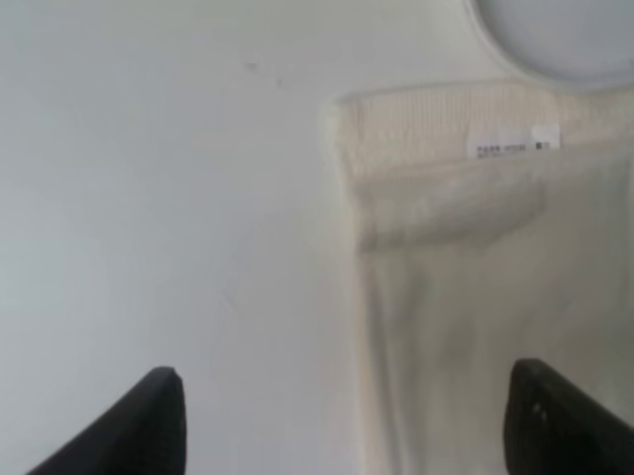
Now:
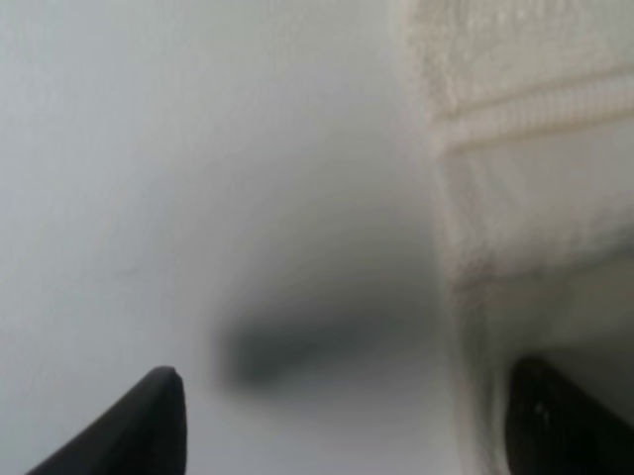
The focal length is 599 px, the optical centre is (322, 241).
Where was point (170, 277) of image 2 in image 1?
[65, 428]
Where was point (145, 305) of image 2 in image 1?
[48, 449]
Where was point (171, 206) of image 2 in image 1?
[67, 380]
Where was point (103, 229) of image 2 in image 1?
[23, 399]
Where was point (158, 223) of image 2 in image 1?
[58, 391]
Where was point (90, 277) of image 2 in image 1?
[13, 433]
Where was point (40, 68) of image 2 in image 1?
out of view
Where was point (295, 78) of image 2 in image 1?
[138, 299]
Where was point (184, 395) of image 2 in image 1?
on the gripper
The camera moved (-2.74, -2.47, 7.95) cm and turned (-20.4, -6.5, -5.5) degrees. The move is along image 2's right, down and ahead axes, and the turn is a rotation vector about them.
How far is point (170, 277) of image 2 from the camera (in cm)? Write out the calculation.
Same point in image 1: (65, 428)
Lens distortion: small
With the camera's turn undone = (65, 428) rotated by (20.4, 6.5, 5.5) degrees = (145, 186)
Disparity in y = 186 - 277 = -91 px
Pixels from centre = 186 - 241 = -55 px
Depth = (focal length · move down - pixels from centre · move ahead) / disparity = (599 · (-2.47) - (-55) · 7.95) / (-91) = (-1479.53 - (-437.25)) / (-91) = -1042.28 / (-91) = 11.5 cm
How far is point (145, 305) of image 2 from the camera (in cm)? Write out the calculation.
Same point in image 1: (48, 449)
Lens distortion: small
With the camera's turn undone = (48, 449) rotated by (20.4, 6.5, 5.5) degrees = (131, 203)
Disparity in y = 203 - 305 = -102 px
Pixels from centre = 203 - 241 = -38 px
Depth = (focal length · move down - pixels from centre · move ahead) / disparity = (599 · (-2.47) - (-38) · 7.95) / (-102) = (-1479.53 - (-302.1)) / (-102) = -1177.43 / (-102) = 11.5 cm
